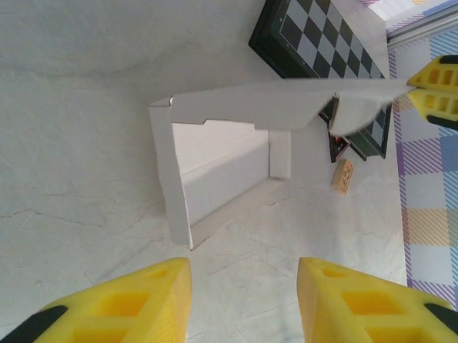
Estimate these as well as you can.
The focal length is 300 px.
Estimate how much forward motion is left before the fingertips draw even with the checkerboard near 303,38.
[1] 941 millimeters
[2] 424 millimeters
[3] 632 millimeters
[2]
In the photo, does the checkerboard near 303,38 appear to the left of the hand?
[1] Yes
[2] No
[2]
